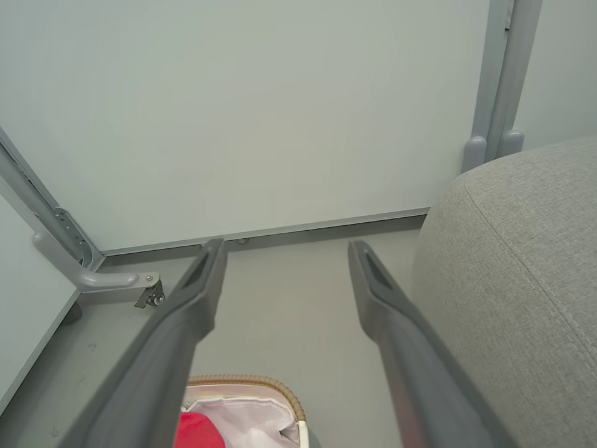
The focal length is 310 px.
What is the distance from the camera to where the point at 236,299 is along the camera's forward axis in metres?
0.697

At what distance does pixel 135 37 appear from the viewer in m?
0.487

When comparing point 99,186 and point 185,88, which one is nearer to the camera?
point 185,88

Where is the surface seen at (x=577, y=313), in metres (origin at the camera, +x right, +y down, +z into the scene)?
(0.191, 0.062, 0.215)

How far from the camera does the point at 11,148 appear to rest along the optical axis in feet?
1.972

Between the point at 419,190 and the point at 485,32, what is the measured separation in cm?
30.0

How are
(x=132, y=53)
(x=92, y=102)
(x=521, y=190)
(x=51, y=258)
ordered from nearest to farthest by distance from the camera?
1. (x=521, y=190)
2. (x=132, y=53)
3. (x=92, y=102)
4. (x=51, y=258)

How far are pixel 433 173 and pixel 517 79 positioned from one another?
209 millimetres

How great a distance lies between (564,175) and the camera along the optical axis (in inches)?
11.70

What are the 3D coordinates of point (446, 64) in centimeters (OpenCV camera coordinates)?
(24.9, -26.9, 52.6)

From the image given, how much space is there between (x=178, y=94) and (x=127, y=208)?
1.063 ft

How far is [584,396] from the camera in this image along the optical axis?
0.191 m

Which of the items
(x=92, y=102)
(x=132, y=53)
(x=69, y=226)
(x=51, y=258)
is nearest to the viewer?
(x=132, y=53)

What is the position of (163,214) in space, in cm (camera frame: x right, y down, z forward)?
(-33.1, -2.3, 72.4)

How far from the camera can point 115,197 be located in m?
0.693

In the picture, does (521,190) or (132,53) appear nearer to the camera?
(521,190)

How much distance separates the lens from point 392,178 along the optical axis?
0.663 meters

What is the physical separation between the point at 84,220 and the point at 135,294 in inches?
9.03

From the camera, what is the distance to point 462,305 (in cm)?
30.7

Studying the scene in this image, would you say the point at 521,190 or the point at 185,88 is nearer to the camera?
the point at 521,190

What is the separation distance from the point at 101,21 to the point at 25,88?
0.724ft

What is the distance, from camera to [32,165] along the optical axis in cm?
63.8

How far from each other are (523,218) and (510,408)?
0.158 meters
